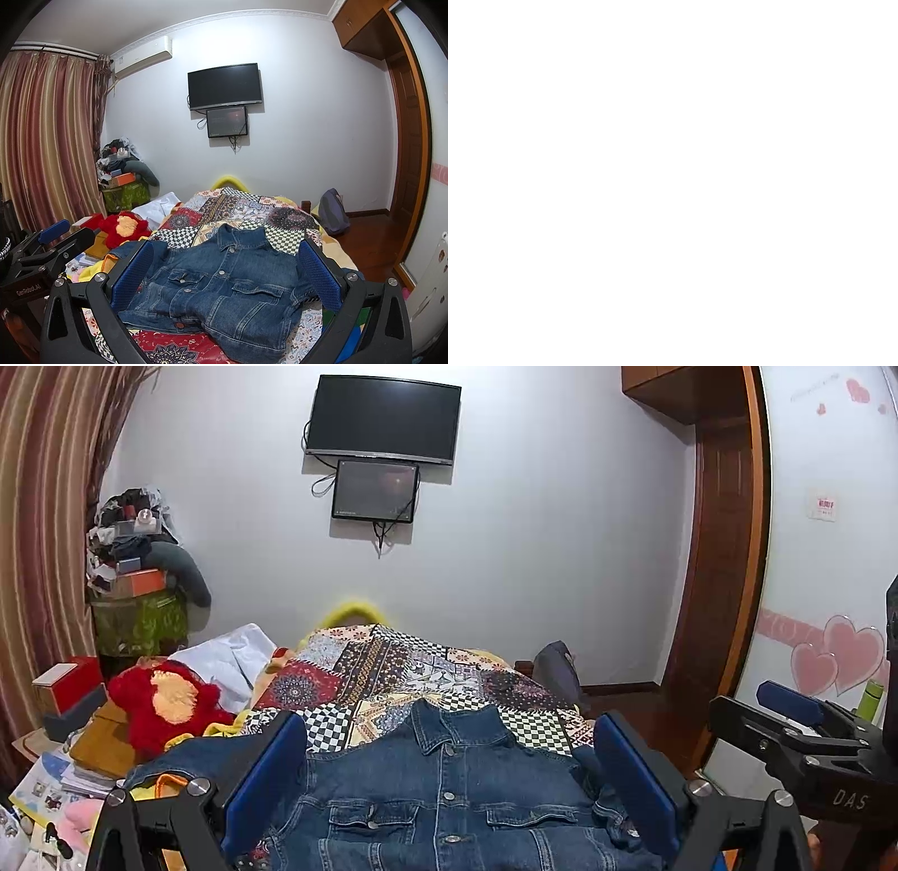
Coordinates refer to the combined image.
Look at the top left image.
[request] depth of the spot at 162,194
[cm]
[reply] 207.0
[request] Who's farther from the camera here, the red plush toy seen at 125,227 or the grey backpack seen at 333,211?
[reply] grey backpack
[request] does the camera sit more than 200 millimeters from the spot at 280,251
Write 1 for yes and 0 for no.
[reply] 1
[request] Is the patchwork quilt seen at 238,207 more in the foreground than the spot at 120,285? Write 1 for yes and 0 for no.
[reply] 0
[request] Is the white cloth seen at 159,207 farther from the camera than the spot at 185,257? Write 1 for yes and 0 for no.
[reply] 1
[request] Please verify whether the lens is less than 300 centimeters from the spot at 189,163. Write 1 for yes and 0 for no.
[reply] 1
